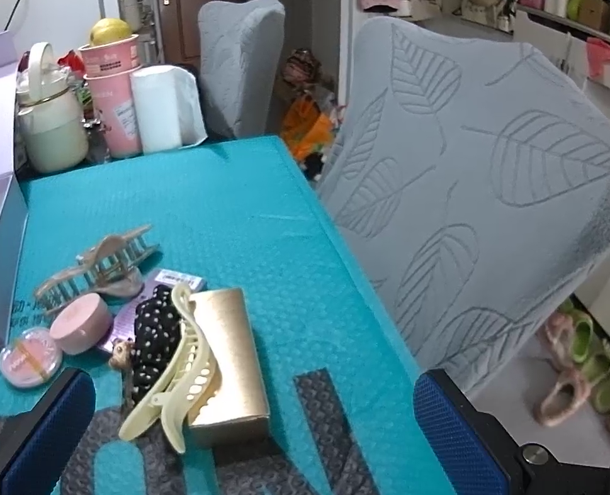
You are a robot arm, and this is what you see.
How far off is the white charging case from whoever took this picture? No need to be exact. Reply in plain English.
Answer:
I'd need a view that shows the white charging case, and this one doesn't.
